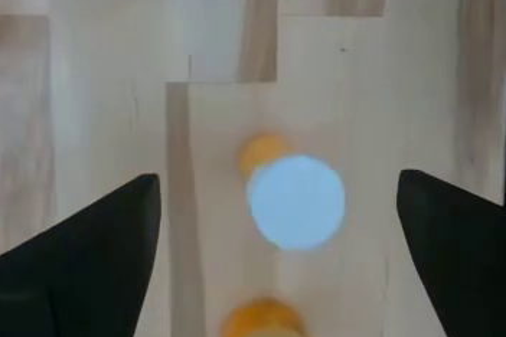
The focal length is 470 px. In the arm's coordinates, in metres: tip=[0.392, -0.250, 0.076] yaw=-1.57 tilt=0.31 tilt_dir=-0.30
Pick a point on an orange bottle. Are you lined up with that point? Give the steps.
Orange bottle: at (296, 200)
Spot straight below the gripper: (267, 181)
Gap right in the picture ≈ 0.007 m
Gap up in the picture ≈ -0.005 m
Picture right, in the arm's axes = (cos(yaw), sin(yaw)) = (cos(-1.57), sin(-1.57)) = (0.001, -1.000)
Picture up, in the arm's axes = (-sin(yaw), cos(yaw)) = (1.000, 0.001)
Move = gap right × picture right + gap up × picture up = 0.007 × (0.001, -1.000) + (-0.005) × (1.000, 0.001) = (-0.005, -0.007) m
Target = tip + move = (0.392, -0.250) + (-0.005, -0.007) = (0.387, -0.257) m
Distance to move = √((-0.005)² + (-0.007)²) = 0.009 m
Lined up (within 0.02 m)? 0.009 < 0.02, so yes
